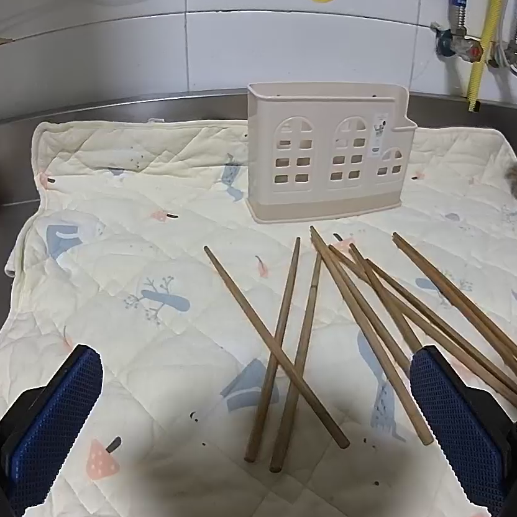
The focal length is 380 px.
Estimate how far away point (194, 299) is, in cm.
32.5
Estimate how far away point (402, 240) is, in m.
0.390
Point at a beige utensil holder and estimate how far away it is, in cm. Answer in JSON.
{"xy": [327, 154], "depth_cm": 38.7}
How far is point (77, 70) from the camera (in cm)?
42.3
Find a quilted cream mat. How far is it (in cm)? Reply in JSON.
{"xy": [141, 275], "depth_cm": 34.7}
